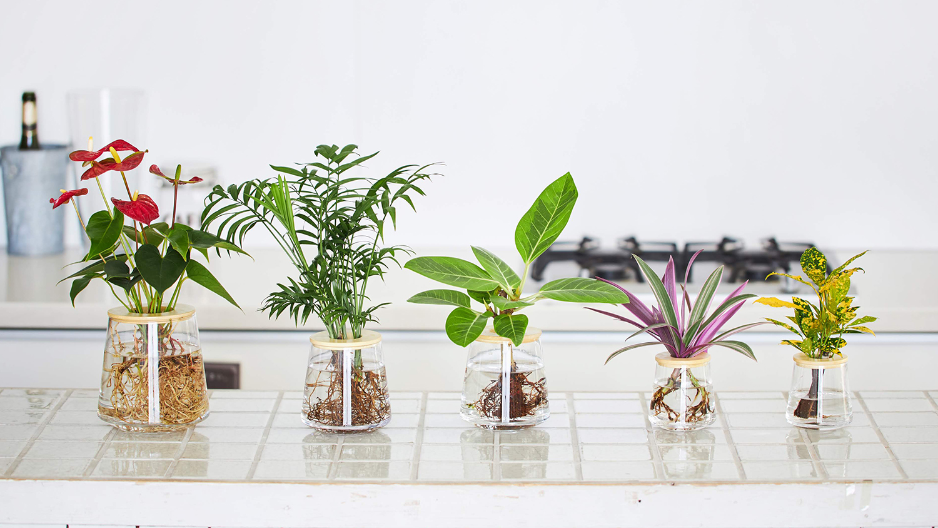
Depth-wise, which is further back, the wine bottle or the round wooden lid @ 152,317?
The wine bottle
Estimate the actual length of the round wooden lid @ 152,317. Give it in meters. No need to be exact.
Approx. 0.1 metres
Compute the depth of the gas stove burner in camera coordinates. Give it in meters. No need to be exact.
Approx. 2.6 metres
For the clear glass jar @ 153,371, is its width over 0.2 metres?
No
